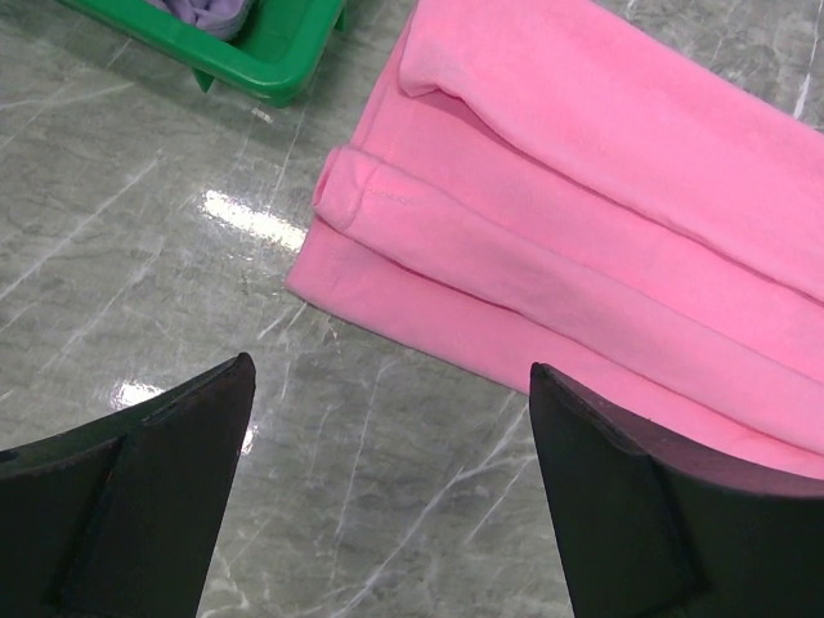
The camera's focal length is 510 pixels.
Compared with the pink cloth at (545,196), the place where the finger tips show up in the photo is lower.
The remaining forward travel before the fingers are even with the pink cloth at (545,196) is 15.4 cm.
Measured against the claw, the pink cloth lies right.
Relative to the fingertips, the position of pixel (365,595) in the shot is lower.
